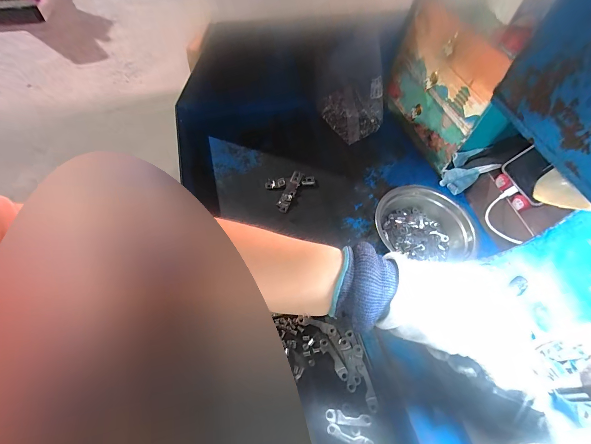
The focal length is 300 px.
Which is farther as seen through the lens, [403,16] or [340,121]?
[340,121]

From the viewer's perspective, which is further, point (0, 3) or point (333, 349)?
point (0, 3)

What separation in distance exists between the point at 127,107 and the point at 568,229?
163.2 centimetres

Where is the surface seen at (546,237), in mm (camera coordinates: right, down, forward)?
(269, 16, 329)

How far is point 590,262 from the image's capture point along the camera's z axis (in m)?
0.294

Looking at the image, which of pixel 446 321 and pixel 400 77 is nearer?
pixel 446 321

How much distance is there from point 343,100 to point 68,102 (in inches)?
62.25

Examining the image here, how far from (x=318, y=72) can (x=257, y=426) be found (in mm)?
524

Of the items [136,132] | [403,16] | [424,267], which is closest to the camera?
[424,267]

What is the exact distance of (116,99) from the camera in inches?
57.92

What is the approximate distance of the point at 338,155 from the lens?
0.560 metres

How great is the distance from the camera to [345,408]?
0.311 m

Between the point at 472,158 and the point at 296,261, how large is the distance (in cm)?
39.5

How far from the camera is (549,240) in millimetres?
326

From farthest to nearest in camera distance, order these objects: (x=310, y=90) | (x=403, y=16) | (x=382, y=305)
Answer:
1. (x=310, y=90)
2. (x=403, y=16)
3. (x=382, y=305)

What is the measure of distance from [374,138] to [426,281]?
1.392ft

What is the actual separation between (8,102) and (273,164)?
1.779m

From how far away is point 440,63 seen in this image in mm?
497

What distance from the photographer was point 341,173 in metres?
0.542

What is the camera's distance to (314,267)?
219mm

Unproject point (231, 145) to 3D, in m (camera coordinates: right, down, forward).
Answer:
(-0.123, -0.146, 0.553)

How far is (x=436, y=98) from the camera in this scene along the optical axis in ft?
1.696

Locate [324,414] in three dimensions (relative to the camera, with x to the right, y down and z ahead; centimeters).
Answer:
(2.8, 19.3, 30.7)
